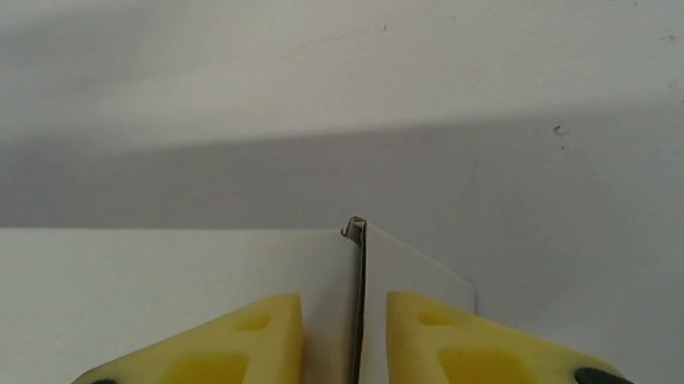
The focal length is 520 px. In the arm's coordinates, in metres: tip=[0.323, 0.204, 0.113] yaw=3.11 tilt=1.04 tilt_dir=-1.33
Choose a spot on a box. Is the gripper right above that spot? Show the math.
Box: at (15, 310)
Spot straight below the gripper: (342, 315)
Error right in the picture ≈ -0.095 m
Error up in the picture ≈ 0.008 m
Picture right, in the arm's axes = (cos(yaw), sin(yaw)) = (cos(3.11), sin(3.11)) = (-1.000, 0.032)
Picture up, in the arm's axes = (-sin(yaw), cos(yaw)) = (-0.032, -1.000)
Move = error right × picture right + error up × picture up = -0.095 × (-1.000, 0.032) + 0.008 × (-0.032, -1.000) = (0.095, -0.011) m
Goal = tip + move = (0.323, 0.204) + (0.095, -0.011) = (0.418, 0.193) m
Length of the move = √(0.095² + (-0.011)²) = 0.096 m
Lined up (within 0.02 m)? 0.096 ≥ 0.02, so no
